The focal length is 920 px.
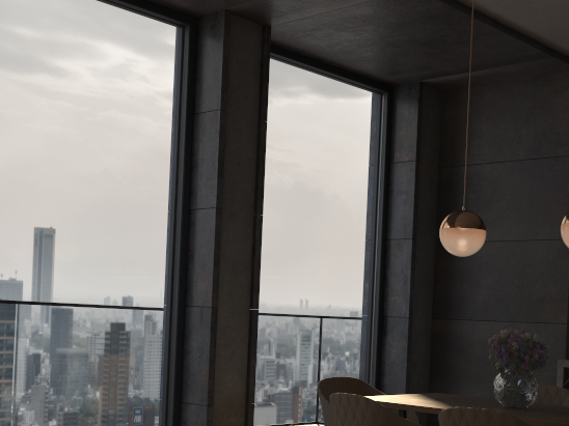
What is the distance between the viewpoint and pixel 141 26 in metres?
5.72

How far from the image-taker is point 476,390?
6747 millimetres

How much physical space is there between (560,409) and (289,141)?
2.96 meters

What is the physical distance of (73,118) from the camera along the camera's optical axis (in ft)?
17.6

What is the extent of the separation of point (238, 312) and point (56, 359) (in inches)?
45.2

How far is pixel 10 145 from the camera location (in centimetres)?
509

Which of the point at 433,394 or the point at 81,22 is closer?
the point at 433,394

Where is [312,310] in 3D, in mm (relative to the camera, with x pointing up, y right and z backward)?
(-701, 197, -6589)

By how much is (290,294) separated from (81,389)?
68.1 inches

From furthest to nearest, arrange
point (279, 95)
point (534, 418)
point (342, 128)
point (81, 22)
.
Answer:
point (342, 128) > point (279, 95) > point (81, 22) > point (534, 418)

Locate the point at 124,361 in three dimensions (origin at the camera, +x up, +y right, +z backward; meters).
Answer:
(-0.88, -0.95, -5.48)

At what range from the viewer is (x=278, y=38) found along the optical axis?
6.29 meters

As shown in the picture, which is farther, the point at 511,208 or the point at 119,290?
the point at 511,208

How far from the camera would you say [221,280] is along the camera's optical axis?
568 cm

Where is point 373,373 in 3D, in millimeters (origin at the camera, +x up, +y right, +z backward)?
(-1241, 683, -6991)

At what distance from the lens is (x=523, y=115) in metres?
6.75

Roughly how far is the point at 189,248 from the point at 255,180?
23.7 inches

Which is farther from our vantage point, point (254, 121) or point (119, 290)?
point (254, 121)

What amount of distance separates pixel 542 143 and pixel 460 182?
2.46 feet

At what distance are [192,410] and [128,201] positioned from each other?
4.34 ft

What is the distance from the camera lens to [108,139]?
5.51m

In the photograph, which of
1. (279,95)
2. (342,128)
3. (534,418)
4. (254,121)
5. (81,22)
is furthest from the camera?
(342,128)

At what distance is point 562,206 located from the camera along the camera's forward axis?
6.42 metres
